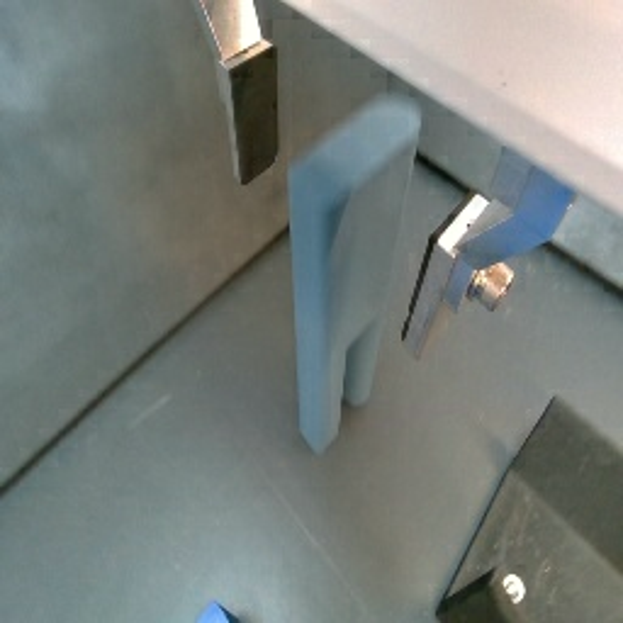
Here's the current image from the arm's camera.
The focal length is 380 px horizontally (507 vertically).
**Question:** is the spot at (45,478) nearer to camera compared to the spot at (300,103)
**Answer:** Yes

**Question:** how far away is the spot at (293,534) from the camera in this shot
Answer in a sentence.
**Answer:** The estimated depth of the spot at (293,534) from the camera is 21.4 centimetres.

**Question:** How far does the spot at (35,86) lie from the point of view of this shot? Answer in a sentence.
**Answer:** The camera sees the spot at (35,86) at a depth of 22.4 centimetres.

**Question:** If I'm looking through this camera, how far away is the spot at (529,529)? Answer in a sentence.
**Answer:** In this image, the depth of the spot at (529,529) is roughly 20.6 centimetres.

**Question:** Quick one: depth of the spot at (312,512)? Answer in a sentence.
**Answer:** Looking through the camera, the spot at (312,512) is about 21.9 centimetres away.

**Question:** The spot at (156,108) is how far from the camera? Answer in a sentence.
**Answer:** The picture puts the spot at (156,108) at a depth of 25.9 centimetres.

